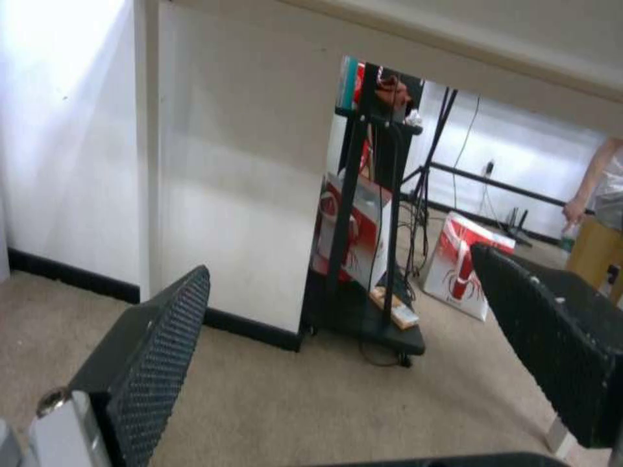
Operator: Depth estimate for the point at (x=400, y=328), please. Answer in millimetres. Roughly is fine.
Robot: The camera is 1067 mm from the point at (x=400, y=328).
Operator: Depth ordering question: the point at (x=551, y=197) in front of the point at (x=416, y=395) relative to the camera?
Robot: Nope
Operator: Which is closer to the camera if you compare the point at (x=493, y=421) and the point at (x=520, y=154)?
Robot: Looks like the point at (x=493, y=421).
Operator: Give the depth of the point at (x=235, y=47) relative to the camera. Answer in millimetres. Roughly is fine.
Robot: Around 750 mm.
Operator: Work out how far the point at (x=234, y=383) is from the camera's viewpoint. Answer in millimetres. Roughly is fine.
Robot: Depth: 830 mm.
